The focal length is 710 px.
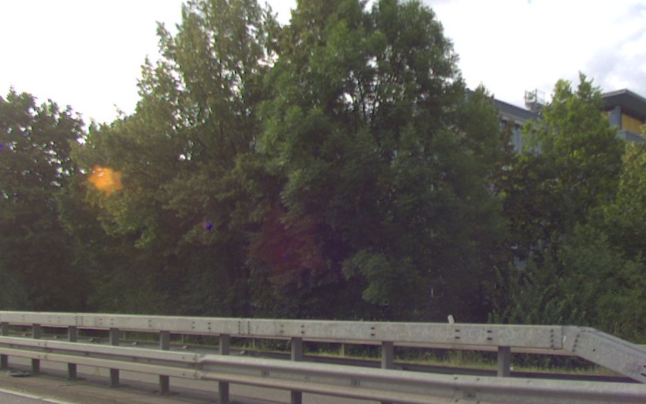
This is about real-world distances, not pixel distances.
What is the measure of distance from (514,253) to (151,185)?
53.7ft

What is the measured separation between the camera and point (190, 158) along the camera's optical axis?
3119 cm

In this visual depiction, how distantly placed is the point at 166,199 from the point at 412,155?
9.70m

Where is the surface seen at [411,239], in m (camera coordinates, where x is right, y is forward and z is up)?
(2.74, 21.62, -1.13)

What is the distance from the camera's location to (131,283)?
108 feet

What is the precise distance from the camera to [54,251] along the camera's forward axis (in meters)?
39.1

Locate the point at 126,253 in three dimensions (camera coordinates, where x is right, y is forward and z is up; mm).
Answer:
(-8413, 31164, -2196)

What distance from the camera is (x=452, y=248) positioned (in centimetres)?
2244

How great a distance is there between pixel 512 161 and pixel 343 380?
2648cm

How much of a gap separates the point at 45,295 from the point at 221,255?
55.8ft

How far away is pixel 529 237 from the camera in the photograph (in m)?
34.8

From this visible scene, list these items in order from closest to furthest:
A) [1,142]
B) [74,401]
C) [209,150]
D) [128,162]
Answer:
[74,401] → [128,162] → [209,150] → [1,142]

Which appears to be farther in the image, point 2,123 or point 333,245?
point 2,123

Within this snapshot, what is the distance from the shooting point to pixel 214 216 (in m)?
25.4

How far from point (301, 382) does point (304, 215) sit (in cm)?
1517

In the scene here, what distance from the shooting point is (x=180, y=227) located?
27.6m

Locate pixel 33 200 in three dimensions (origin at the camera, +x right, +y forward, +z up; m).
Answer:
(-15.28, 38.97, -0.01)

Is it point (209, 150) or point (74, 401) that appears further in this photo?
point (209, 150)

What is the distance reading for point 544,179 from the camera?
1231 inches

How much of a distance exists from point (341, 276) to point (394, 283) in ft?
12.7

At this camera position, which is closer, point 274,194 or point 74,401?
point 74,401

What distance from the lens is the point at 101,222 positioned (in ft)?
102

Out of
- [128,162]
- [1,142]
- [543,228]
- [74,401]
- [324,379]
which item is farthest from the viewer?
[1,142]
